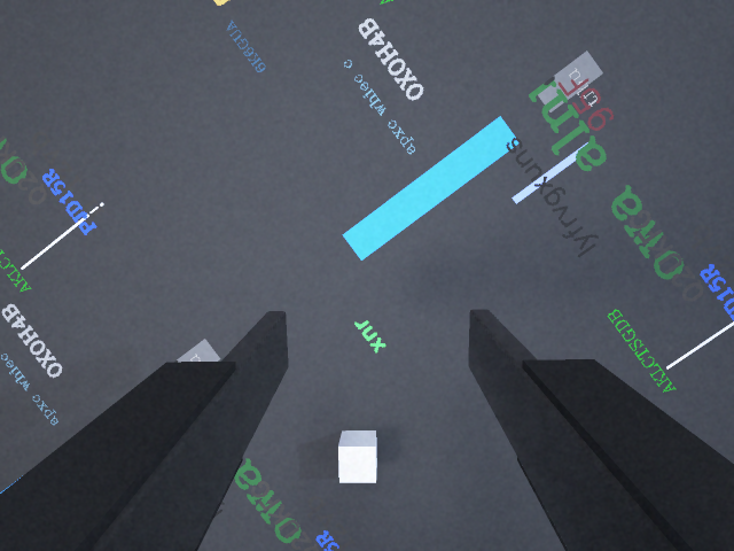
What's the depth to the cube at (358,457)? In mm, please. Reply in plain English.
The cube at (358,457) lies at roughly 225 mm from the camera.
What's the camera's distance to the spot at (451,507)? In mm, please. Reply in plain English.
The range from the camera to the spot at (451,507) is 245 mm.
How far off is the spot at (88,208) from whoever took this picture? In mm, please. Reply in plain English.
The camera sees the spot at (88,208) at a depth of 244 mm.
Compute the norm of the vector from the spot at (142,296) to the cube at (358,457). In mm, please. Reply in plain English.
The real-world distance between the spot at (142,296) and the cube at (358,457) is approximately 152 mm.
Tell me how far into the scene the spot at (587,88) sits, measured from the camera. In mm, please. Reply in plain English.
The estimated depth of the spot at (587,88) from the camera is 227 mm.
please estimate depth for the spot at (648,317)
In mm, please. Reply in plain English.
The range from the camera to the spot at (648,317) is 233 mm.
the depth at the spot at (609,68)? In mm, please. Reply in plain English.
Relative to the camera, the spot at (609,68) sits at a depth of 226 mm.
Give me the range from the camera to the spot at (142,296). In mm, please. Reply in plain English.
From the lens, the spot at (142,296) is about 246 mm away.
